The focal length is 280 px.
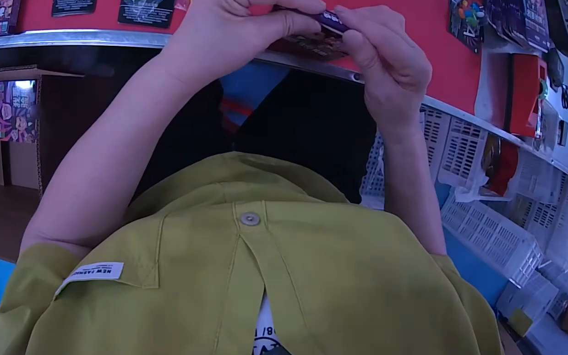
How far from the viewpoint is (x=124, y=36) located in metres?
0.23

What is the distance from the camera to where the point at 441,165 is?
3.156ft

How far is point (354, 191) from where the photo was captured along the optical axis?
480 millimetres

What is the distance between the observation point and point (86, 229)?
0.18 meters

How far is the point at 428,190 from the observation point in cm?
28.2

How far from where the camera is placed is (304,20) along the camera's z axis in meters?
0.18

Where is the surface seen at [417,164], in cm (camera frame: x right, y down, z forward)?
(13.6, -1.1, 26.2)

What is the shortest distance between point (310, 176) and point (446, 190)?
1217mm

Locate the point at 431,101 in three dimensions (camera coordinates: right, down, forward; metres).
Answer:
(0.202, -0.096, 0.332)

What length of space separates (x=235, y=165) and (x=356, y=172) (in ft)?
0.93

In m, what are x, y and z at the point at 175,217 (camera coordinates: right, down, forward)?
(-0.073, 0.027, 0.179)

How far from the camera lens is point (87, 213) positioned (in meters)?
0.18

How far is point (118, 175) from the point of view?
0.643 feet

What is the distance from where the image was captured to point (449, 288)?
0.18 meters
